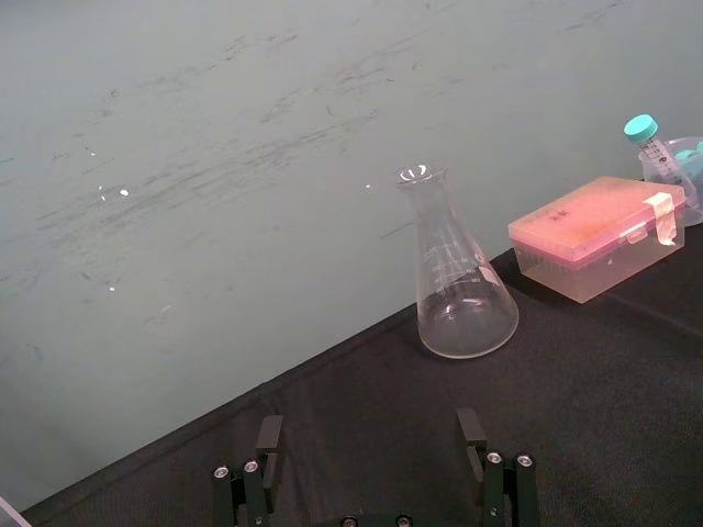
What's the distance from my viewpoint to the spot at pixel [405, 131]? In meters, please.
approximately 0.613 m
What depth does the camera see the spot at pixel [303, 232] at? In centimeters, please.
approximately 61.3 cm
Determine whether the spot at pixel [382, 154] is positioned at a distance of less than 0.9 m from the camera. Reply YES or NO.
YES
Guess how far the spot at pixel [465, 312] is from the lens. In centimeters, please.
approximately 33.0 cm
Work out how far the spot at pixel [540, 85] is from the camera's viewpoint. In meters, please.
approximately 0.648 m
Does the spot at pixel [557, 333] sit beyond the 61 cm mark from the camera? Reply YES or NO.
NO
